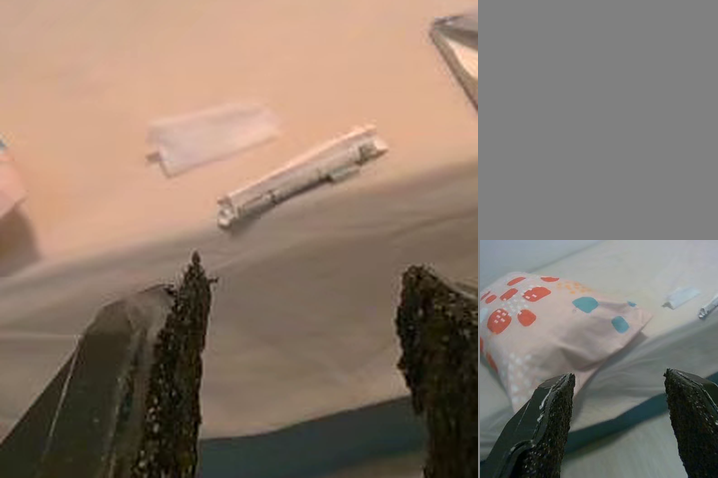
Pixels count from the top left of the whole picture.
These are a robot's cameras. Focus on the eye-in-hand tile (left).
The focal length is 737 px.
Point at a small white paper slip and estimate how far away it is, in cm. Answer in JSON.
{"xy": [214, 134], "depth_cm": 66.4}
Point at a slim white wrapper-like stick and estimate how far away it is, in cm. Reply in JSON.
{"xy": [301, 176], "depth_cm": 59.4}
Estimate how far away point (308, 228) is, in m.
0.60
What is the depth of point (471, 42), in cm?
66.0
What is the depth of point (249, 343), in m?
0.66
